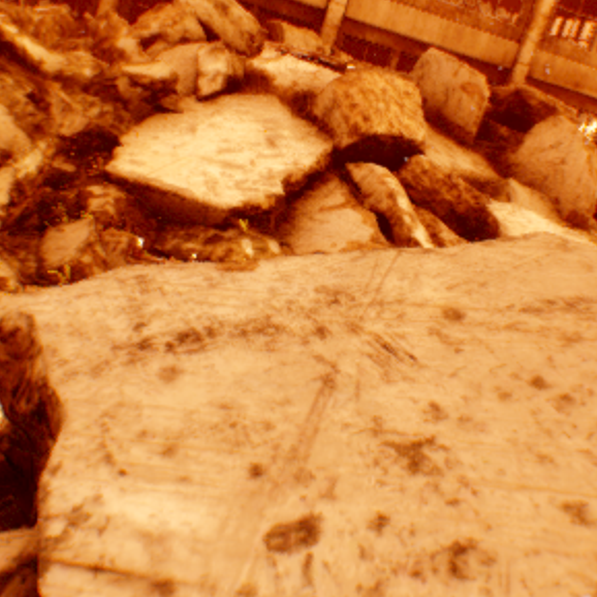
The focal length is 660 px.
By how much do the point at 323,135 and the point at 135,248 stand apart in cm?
405

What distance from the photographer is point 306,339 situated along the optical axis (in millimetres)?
2583

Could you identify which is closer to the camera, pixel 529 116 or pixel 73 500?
pixel 73 500

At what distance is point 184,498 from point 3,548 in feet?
2.19

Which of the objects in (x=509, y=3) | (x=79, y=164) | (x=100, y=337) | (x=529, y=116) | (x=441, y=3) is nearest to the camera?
(x=100, y=337)

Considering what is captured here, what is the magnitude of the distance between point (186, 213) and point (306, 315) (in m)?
5.80

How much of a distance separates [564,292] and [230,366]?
148 cm

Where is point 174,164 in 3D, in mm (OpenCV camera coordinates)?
(-1648, -1845, 8762)

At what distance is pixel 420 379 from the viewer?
233cm

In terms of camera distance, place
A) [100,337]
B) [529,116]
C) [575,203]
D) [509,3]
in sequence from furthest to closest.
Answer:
[509,3], [529,116], [575,203], [100,337]

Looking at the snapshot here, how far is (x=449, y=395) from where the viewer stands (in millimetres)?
2237

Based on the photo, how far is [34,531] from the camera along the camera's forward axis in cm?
228

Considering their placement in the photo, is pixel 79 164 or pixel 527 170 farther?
pixel 527 170

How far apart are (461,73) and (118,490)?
35.9 feet

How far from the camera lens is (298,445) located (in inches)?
81.1

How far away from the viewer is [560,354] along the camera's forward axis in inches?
95.4

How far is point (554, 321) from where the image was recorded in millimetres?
2629

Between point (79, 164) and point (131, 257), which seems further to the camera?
point (79, 164)

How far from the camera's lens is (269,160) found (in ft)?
30.2

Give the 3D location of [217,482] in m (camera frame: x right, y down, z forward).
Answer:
(-0.22, 0.49, 1.94)

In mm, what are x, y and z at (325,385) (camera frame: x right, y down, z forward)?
(96, 276, 2320)

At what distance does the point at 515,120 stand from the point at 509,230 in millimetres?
5299

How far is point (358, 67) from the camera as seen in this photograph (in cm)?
1231
